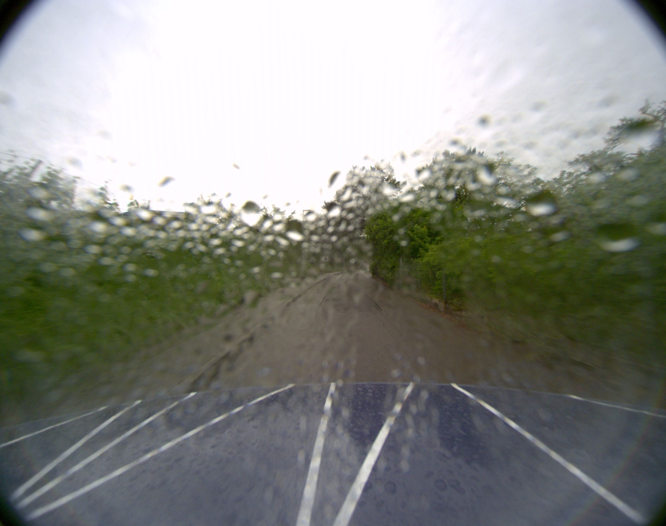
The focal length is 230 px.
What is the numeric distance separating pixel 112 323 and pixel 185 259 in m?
5.30

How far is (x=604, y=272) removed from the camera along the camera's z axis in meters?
3.53

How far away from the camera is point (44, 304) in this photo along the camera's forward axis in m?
3.64

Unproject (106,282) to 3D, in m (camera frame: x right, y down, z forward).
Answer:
(-4.94, 0.36, 5.07)

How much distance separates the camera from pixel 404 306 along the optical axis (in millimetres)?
8499

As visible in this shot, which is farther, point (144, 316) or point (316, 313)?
point (316, 313)

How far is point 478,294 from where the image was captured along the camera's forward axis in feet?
17.9

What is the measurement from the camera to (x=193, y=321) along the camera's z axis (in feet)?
17.8

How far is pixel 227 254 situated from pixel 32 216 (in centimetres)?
685

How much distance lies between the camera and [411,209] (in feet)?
38.3

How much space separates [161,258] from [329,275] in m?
22.4

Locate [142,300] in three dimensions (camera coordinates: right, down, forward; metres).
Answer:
(-4.29, 0.77, 5.24)

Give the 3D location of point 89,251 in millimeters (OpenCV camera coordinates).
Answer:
(-5290, -315, 5045)

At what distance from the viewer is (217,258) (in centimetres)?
1126

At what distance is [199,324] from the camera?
212 inches

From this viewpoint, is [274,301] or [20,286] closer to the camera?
[20,286]

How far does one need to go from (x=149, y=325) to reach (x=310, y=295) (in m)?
8.09

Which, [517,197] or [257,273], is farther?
[517,197]

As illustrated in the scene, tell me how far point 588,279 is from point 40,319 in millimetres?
8197

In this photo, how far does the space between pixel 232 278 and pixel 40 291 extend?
19.3 feet

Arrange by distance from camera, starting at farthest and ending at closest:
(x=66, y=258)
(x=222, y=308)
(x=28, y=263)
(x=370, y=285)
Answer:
(x=370, y=285)
(x=222, y=308)
(x=66, y=258)
(x=28, y=263)

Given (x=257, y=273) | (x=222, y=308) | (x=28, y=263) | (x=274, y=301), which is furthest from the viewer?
(x=257, y=273)

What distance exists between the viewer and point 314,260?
116 feet
